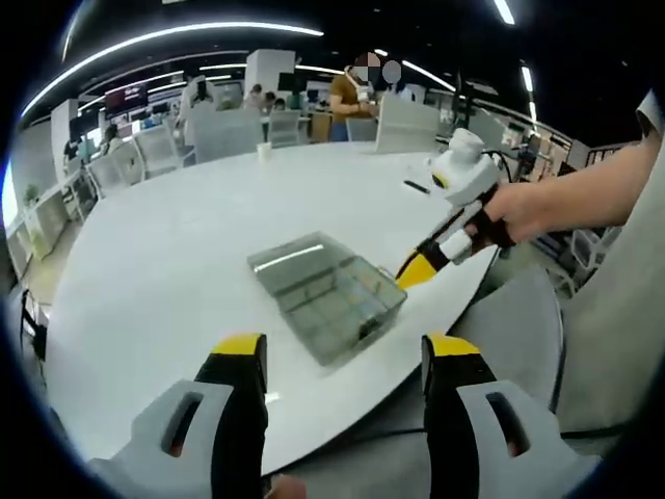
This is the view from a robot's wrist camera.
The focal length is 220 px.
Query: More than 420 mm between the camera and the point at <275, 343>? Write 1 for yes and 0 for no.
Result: 0
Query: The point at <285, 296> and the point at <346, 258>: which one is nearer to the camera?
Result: It's the point at <285, 296>.
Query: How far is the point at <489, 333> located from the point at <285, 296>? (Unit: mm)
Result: About 318 mm.
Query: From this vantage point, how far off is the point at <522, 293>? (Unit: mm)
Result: 250 mm.
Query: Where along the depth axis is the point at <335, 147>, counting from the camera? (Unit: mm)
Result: The camera is 1268 mm from the point at <335, 147>.
